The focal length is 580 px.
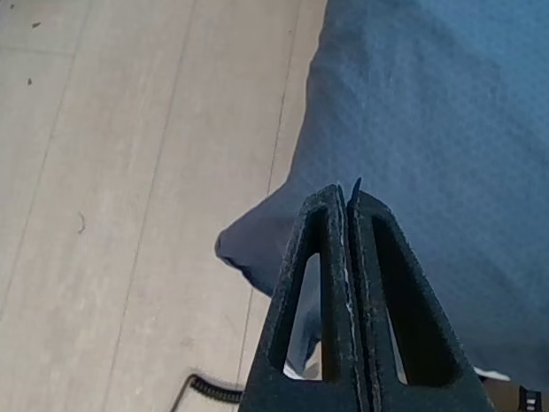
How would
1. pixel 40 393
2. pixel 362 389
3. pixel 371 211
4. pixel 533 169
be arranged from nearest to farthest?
1. pixel 362 389
2. pixel 371 211
3. pixel 533 169
4. pixel 40 393

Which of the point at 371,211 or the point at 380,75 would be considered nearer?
the point at 371,211

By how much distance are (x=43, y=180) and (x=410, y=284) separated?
126.4 cm

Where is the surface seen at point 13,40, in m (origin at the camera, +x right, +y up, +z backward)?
(-0.609, 0.387, -1.369)

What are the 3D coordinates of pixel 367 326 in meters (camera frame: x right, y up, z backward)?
(0.015, -0.019, -0.089)

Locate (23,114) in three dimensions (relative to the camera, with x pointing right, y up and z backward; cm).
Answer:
(-56.1, 20.3, -130.7)

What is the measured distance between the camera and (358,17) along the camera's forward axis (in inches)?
17.29

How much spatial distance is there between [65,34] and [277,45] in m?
0.499

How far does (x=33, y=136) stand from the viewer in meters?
1.287

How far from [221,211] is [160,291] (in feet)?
0.667

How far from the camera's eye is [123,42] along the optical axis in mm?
1334

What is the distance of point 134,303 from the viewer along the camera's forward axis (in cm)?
115.6

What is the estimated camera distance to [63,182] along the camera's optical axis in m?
1.245

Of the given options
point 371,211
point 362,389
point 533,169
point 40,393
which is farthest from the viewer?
point 40,393

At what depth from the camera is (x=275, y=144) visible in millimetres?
1225

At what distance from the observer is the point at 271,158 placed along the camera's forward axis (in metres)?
1.219

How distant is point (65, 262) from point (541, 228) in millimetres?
1024

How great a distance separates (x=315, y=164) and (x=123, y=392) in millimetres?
856

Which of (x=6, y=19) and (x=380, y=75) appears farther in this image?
(x=6, y=19)

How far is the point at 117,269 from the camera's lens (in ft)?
3.870

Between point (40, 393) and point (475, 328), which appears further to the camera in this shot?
point (40, 393)

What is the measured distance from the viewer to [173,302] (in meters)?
1.150

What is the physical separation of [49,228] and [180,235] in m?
0.280
